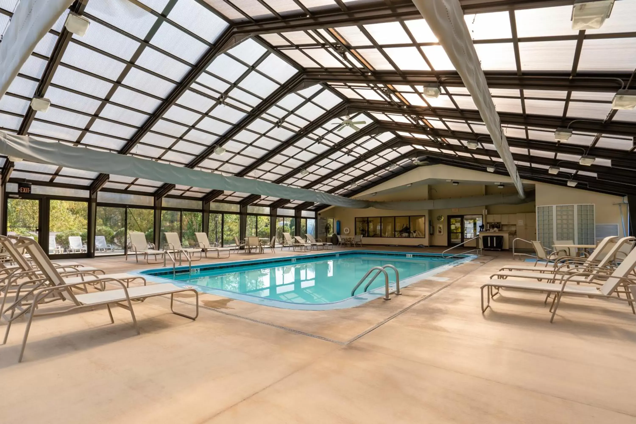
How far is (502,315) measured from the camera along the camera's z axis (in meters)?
3.95

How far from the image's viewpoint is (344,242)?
20641 mm

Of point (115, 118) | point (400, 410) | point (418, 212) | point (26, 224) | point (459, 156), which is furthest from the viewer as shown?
point (418, 212)

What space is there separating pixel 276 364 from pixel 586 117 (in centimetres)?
675

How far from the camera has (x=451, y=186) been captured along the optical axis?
18938 mm

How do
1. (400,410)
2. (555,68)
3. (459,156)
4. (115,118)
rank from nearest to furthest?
(400,410) → (555,68) → (115,118) → (459,156)

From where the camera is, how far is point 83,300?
3.01m

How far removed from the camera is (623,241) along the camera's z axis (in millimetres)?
4422

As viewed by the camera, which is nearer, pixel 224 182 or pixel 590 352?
pixel 590 352

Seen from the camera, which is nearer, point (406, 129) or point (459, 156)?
point (406, 129)

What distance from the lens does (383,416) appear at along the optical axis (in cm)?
176

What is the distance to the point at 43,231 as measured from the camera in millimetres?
10539

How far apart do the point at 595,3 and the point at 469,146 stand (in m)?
6.58

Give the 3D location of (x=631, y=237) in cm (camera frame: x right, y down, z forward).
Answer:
(423, 35, 429)

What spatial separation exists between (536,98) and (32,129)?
1161 centimetres

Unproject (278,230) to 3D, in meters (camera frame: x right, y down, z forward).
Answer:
(-2.38, 1.12, 19.11)

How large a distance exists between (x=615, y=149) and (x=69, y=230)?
52.3ft

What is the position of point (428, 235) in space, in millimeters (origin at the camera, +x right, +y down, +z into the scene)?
(6696, 1396, 19266)

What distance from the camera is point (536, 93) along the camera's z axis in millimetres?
5379

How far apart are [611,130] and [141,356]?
767 centimetres

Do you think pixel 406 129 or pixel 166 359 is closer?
pixel 166 359

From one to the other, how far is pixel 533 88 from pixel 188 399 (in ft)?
19.7

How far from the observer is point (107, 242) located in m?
12.0
